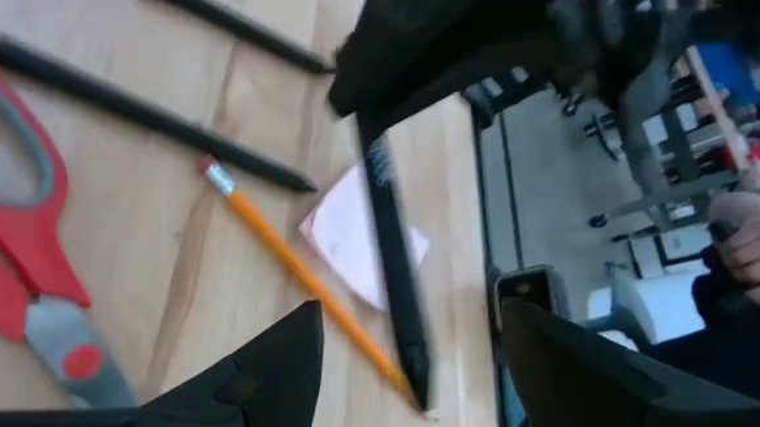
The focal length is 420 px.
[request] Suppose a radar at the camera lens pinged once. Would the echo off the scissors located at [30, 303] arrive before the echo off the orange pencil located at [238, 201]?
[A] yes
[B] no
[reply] [A]
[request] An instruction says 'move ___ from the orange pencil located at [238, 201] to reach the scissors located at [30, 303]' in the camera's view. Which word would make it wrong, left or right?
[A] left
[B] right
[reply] [B]
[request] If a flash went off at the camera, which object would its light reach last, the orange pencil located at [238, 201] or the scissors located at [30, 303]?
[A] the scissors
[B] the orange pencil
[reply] [B]
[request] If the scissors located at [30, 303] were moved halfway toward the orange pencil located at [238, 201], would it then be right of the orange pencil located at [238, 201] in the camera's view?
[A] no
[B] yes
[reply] [A]
